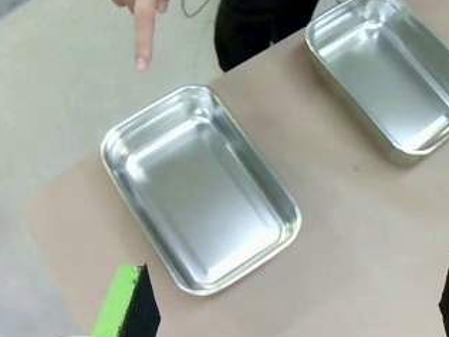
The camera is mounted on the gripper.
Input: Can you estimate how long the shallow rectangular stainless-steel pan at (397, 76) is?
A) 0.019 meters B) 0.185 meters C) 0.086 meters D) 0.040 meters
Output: B) 0.185 meters
